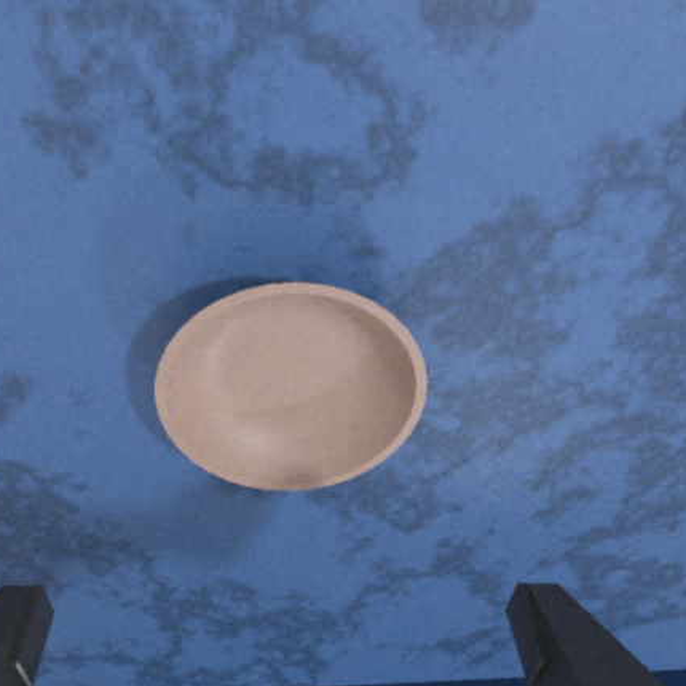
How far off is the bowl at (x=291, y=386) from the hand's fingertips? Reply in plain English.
About 0.077 m from the bowl.

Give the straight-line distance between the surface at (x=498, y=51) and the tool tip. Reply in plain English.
Close to 0.128 m.

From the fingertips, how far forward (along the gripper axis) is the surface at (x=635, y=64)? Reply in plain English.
About 0.085 m, forward only.

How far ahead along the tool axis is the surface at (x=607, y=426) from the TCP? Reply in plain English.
0.082 m more.

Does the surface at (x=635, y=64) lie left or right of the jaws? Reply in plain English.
Right for the surface at (x=635, y=64).

